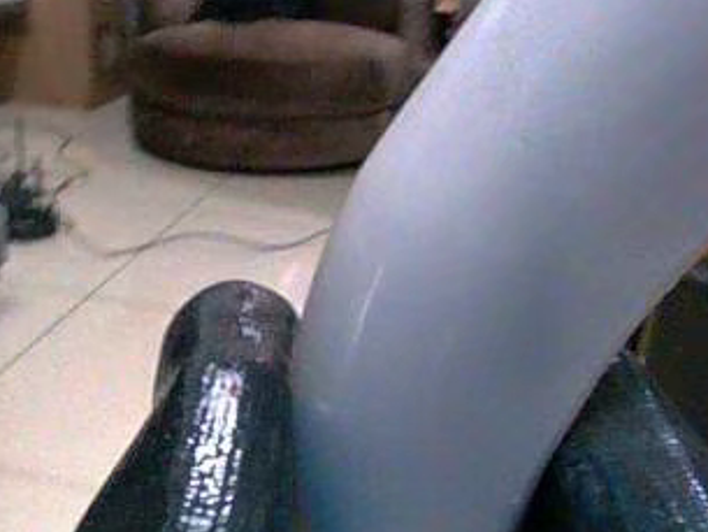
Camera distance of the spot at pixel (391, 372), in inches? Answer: About 2.6 in.
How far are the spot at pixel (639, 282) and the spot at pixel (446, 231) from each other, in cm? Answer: The distance is about 1.4 cm.
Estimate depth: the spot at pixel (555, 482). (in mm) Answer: 69 mm from the camera.
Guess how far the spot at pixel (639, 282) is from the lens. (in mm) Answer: That's 65 mm.
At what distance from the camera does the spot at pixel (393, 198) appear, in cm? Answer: Close to 6.8 cm.
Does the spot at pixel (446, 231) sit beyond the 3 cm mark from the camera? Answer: Yep
